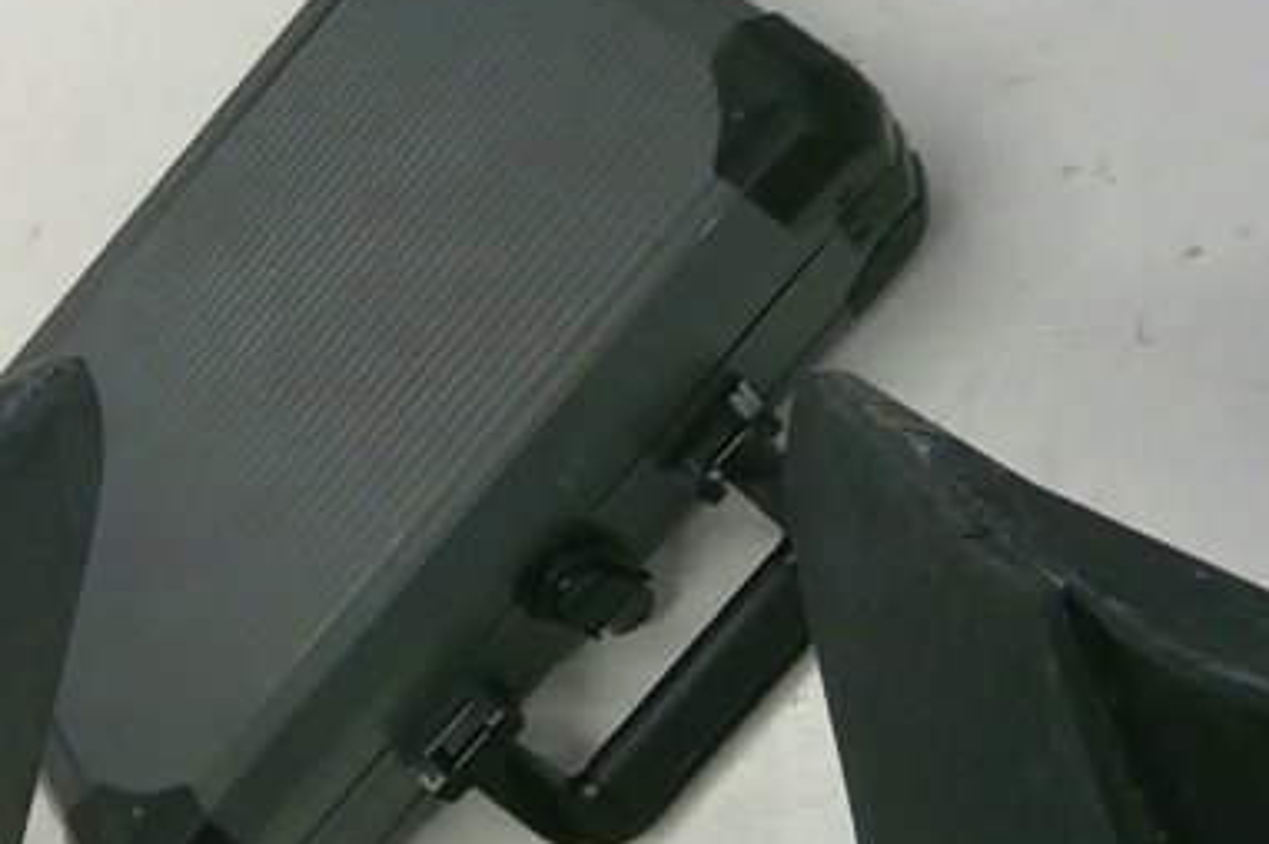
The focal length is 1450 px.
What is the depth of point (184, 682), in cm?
43.8
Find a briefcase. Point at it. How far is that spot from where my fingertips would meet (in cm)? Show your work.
Where the fingertips would meet: pixel (438, 394), depth ≈ 14.9 cm
Briefcase: pixel (453, 310), depth ≈ 44.0 cm
Ahead = object depth − fingertip depth = 44.0 − 14.9 = 29.1 cm
Right of the fingertips ≈ -0.1 cm
Down from the fingertips ≈ 1.0 cm
Straight-line distance = √(ahead² + right² + down²) = √(29.1² + (-0.1)² + 1.0²) = 29.1 cm
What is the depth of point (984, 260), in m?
0.465
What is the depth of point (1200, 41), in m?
0.457
